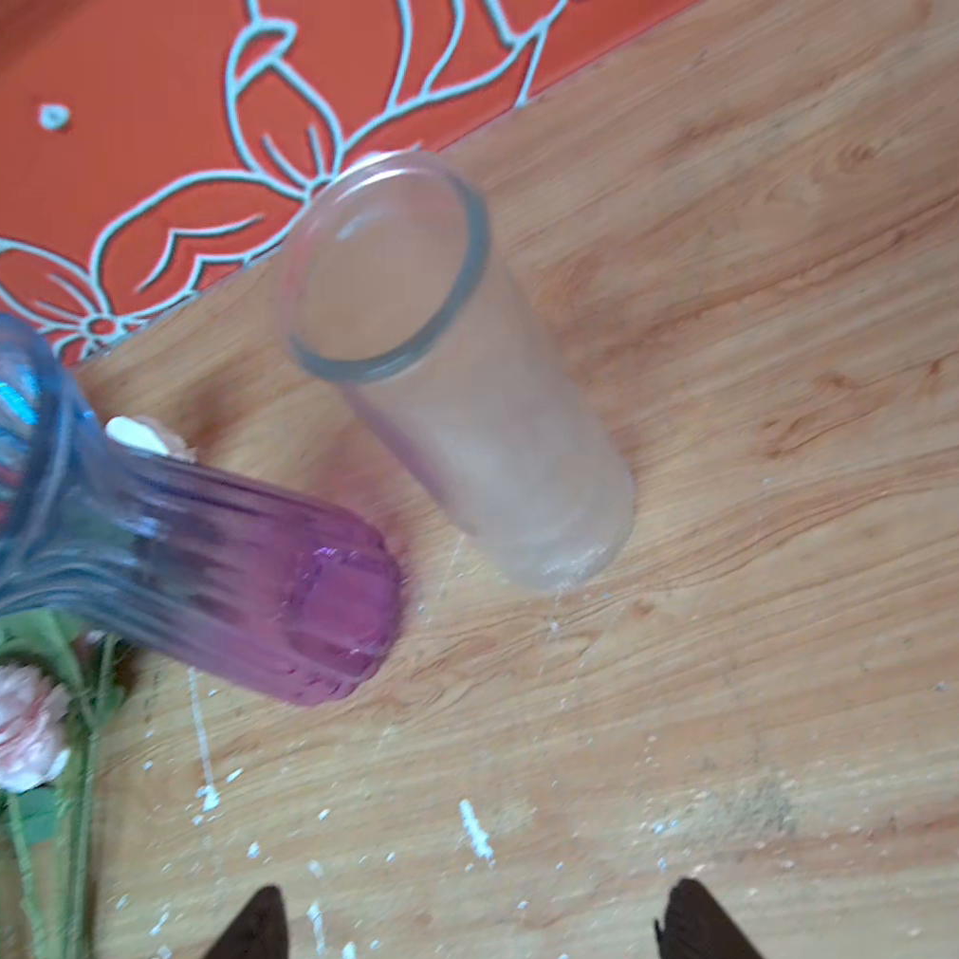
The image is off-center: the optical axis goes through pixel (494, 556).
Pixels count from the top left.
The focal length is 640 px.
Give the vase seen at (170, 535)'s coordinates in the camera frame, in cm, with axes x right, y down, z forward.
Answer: -12.3, -0.5, 25.3
